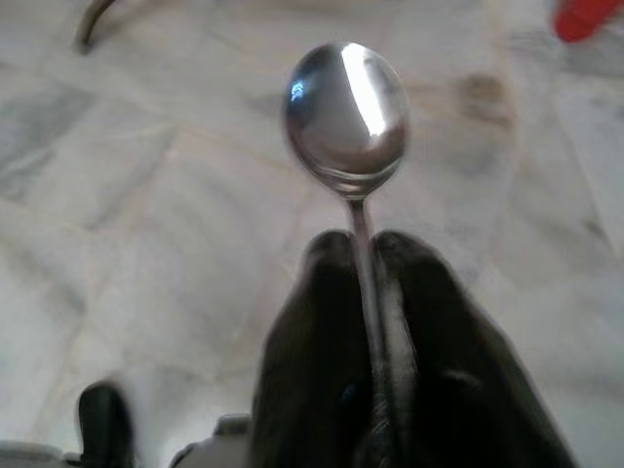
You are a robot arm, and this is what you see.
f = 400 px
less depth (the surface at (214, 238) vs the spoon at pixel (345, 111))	spoon at pixel (345, 111)
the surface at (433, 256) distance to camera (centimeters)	7.6
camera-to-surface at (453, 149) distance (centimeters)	76.9
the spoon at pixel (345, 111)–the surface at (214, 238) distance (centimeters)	61.2
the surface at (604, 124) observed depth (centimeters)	79.7
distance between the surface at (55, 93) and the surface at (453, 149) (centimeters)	82.9
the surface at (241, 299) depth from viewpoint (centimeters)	67.1
